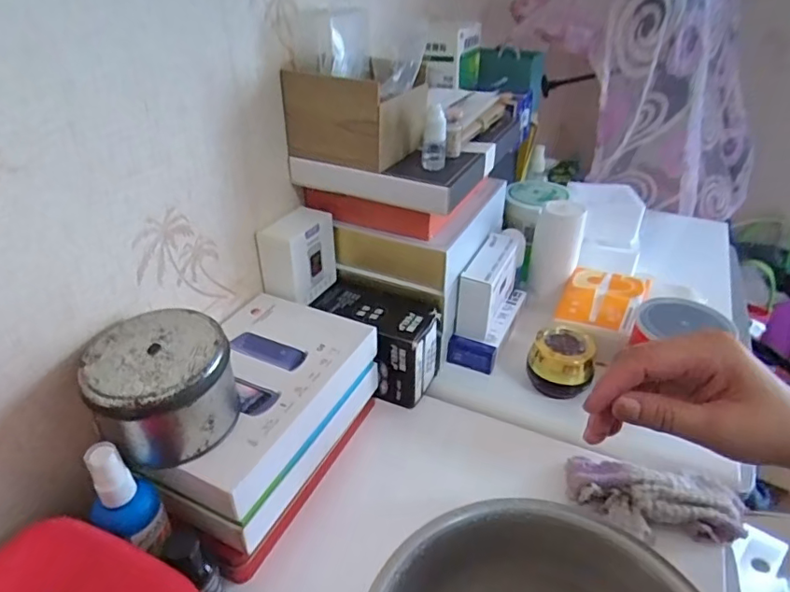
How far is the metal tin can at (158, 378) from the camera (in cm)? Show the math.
Endpoints: (77, 384), (236, 385)
True span ≈ 11.0 cm
Apparent span = sqrt((236 - 77)^2 + (385 - 384)^2) = 159 px
Focal length ≈ 540 px
Depth = focal length * true span / apparent span = 540 * 11.0 / 159 = 37.4 cm
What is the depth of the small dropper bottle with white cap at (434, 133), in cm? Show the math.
Endpoints: (435, 103), (433, 171)
True span ≈ 6.3 cm
Apparent span = sqrt((435 - 433)^2 + (171 - 103)^2) = 68 px
Depth = focal length * true span / apparent span = 540 * 6.3 / 68 = 50.0 cm
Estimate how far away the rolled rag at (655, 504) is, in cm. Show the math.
Endpoints: (567, 489), (744, 524)
True span ≈ 14.8 cm
Apparent span = sqrt((744 - 567)^2 + (524 - 489)^2) = 180 px
Depth = focal length * true span / apparent span = 540 * 14.8 / 180 = 44.4 cm
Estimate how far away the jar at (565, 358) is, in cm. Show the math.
Endpoints: (560, 325), (560, 399)
True span ≈ 7.8 cm
Apparent span = 399 - 325 = 74 px
Depth = focal length * true span / apparent span = 540 * 7.8 / 74 = 56.9 cm
